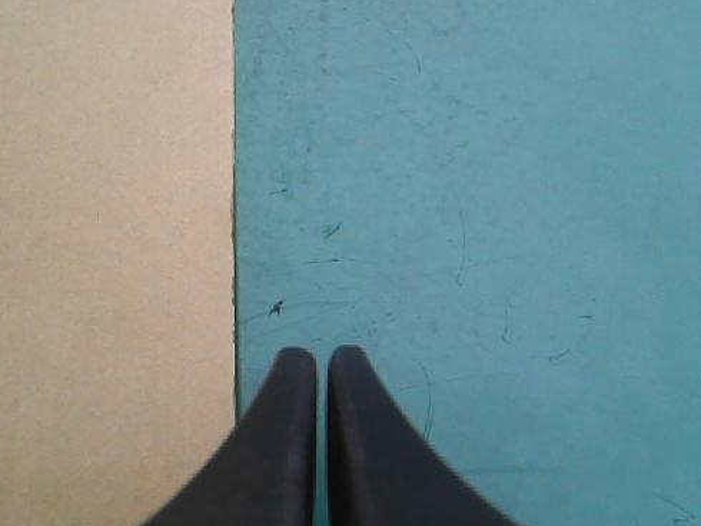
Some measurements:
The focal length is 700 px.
Prompt: Could you estimate how far the spot at x=135, y=160 is from the camera in centimeters? Roughly is fine.
Response: Depth: 25 cm.

Prompt: Does the gap between the lens and the spot at x=464, y=259 exceed 20 cm?
Response: Yes

Prompt: Does the spot at x=688, y=232 fall at a range of less than 10 cm from the camera?
Response: No

Prompt: Can you tell how far the spot at x=188, y=207 is from the camera in centimeters? Roughly is fine.
Response: It's 24 cm away.

